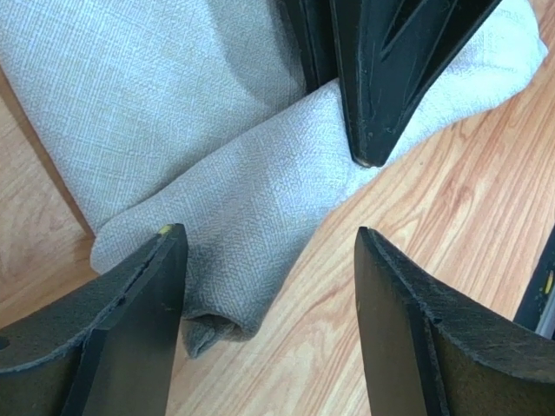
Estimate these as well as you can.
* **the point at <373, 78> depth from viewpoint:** 0.167 m.
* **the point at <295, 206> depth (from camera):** 0.157 m.
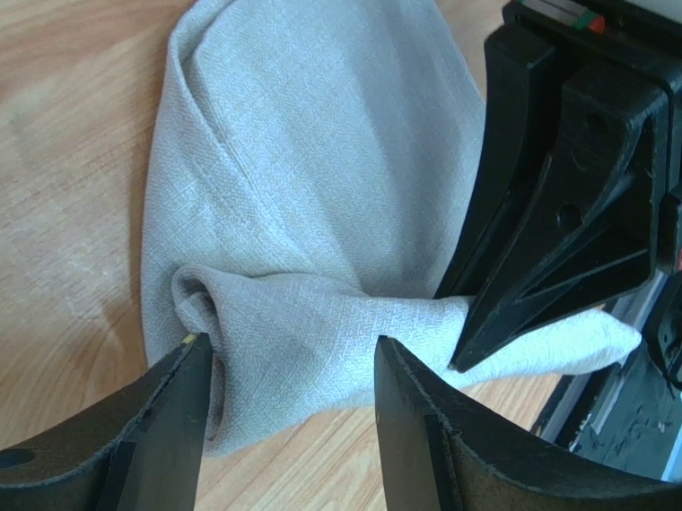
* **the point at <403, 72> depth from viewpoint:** 0.259 m.
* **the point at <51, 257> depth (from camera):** 0.152 m.
